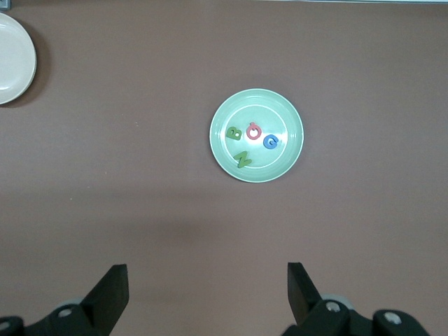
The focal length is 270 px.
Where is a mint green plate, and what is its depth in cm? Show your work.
Position in the image: (255, 152)
Endpoints: (210, 135), (303, 135)
Apparent size = 303 − 210 = 93 px
Actual size ≈ 19.7 cm
Depth = focal length × actual size / apparent size = 270 × 19.7 / 93 = 57.2 cm
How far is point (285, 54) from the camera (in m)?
0.589
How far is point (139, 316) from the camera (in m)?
0.615
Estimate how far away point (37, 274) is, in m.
0.616
